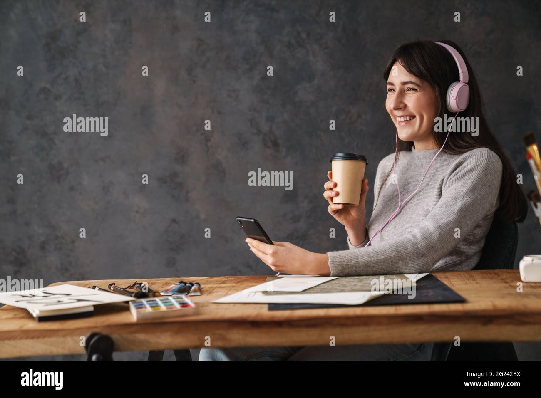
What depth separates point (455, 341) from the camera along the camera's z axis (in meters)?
0.84

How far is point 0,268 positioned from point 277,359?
84.4 inches

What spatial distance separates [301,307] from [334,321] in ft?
0.28

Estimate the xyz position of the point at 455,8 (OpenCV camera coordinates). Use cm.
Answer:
(104, -107, 251)

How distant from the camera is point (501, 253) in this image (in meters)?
1.38

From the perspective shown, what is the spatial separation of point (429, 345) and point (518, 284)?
29 centimetres

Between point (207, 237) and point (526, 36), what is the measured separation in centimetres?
213

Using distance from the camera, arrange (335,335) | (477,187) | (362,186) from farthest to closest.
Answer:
(362,186)
(477,187)
(335,335)

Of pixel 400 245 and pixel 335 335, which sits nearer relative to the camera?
pixel 335 335

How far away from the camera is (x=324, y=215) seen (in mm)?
2607

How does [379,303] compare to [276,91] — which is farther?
[276,91]

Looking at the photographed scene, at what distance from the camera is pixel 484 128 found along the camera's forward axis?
1559 mm

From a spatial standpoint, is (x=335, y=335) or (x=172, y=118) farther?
(x=172, y=118)

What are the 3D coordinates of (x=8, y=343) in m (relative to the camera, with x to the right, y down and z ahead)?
(-0.50, 0.27, 0.84)

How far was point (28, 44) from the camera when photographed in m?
2.62

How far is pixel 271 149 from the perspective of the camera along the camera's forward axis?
260 cm

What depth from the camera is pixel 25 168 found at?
8.66 ft

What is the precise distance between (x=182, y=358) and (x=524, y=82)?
2.33 meters

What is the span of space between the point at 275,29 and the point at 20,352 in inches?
86.6

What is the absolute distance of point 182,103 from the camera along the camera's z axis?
102 inches

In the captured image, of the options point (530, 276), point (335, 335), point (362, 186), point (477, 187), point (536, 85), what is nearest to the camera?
point (335, 335)

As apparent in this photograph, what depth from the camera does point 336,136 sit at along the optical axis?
2.58 meters

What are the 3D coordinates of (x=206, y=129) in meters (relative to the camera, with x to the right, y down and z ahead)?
(-0.38, -0.41, 2.60)
